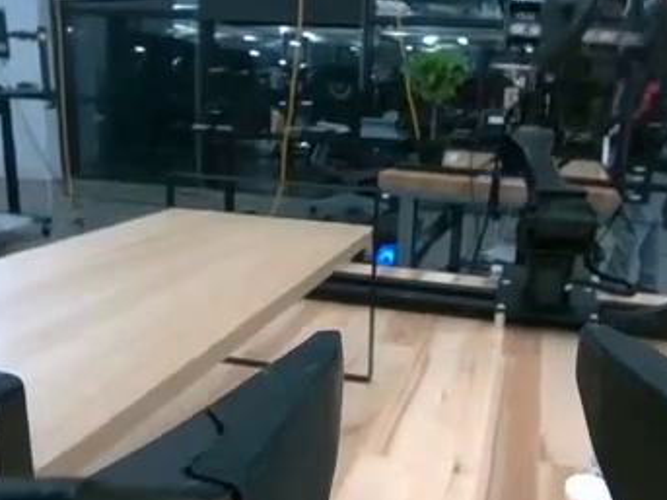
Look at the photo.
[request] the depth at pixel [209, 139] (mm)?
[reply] The depth is 3706 mm.
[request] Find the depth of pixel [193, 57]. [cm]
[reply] Roughly 378.4 cm from the viewpoint.
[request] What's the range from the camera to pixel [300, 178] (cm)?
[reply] It's 334.2 cm away.
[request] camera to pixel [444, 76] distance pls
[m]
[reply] Somewhere near 2.469 m.
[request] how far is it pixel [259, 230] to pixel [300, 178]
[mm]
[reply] The distance is about 2837 mm.
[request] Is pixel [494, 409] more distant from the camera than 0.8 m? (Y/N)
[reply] N
